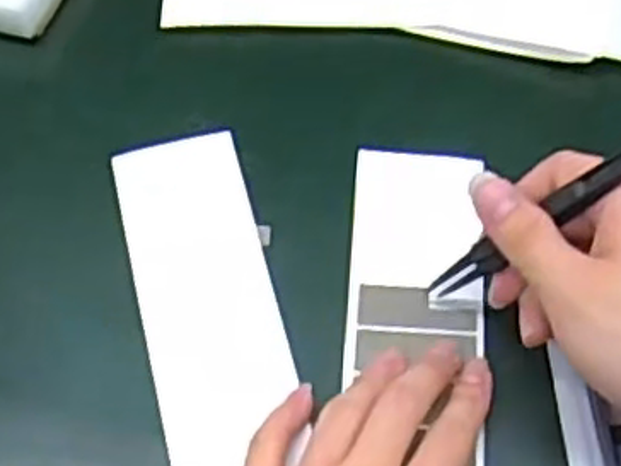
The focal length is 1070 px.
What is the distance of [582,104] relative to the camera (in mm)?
518

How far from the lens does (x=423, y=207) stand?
481 millimetres

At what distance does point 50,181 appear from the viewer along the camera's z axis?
49.8cm

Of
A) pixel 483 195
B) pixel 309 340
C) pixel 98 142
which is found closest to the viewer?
pixel 483 195

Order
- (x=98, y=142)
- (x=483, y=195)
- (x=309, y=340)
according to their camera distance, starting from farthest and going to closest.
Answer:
(x=98, y=142), (x=309, y=340), (x=483, y=195)

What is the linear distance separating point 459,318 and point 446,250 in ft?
0.109

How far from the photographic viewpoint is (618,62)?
1.722 feet

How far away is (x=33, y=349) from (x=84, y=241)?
55 millimetres

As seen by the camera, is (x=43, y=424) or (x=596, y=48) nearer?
(x=43, y=424)

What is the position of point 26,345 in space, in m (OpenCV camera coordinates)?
(-0.122, 0.048, 0.455)

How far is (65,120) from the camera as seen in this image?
517 mm

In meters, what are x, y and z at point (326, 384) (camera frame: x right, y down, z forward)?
(0.007, 0.063, 0.440)

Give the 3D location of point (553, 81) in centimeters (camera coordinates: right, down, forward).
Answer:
(11.8, -7.4, 52.4)

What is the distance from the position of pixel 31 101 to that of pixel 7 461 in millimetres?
186

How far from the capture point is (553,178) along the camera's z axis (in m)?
0.411

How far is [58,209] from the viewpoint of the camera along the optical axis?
49.0 centimetres

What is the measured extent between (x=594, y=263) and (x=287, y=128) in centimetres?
18.1

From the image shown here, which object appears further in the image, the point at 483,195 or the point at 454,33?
the point at 454,33

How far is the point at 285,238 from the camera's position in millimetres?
476

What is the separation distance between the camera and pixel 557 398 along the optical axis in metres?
0.429

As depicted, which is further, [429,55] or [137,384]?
[429,55]

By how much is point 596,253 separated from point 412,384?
0.283ft

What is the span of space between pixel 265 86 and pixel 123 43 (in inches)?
3.09
